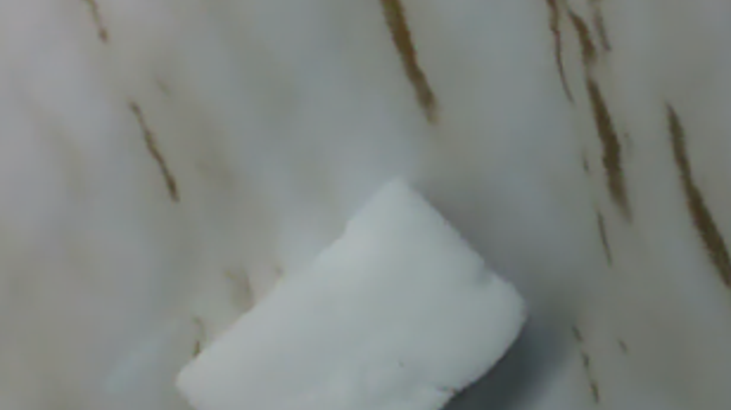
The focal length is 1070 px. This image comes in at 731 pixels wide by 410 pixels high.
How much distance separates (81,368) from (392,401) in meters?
0.106

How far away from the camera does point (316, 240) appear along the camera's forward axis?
0.372 meters

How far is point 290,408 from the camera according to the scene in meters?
0.348

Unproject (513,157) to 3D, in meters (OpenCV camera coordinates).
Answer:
(0.052, -0.017, 0.374)

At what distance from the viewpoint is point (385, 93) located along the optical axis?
14.66 inches

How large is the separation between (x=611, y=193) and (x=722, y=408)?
0.086m

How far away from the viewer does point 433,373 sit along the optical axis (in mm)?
347

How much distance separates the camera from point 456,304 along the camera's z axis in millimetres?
349

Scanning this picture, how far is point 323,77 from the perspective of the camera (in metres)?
0.371

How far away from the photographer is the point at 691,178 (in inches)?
14.84

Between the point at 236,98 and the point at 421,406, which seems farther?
the point at 236,98

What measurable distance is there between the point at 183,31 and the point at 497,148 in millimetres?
116

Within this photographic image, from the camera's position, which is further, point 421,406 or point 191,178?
point 191,178

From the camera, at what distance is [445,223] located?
1.165 ft

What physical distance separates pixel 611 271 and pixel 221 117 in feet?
0.481

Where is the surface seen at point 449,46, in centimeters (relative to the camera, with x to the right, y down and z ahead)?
(3.0, -5.6, 37.3)

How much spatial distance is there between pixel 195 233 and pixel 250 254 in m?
0.020

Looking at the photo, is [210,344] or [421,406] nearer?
[421,406]

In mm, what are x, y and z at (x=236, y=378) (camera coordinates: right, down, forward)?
(-41, 55, 348)

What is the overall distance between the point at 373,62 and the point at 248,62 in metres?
0.044

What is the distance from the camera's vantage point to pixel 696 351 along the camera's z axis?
0.378 metres
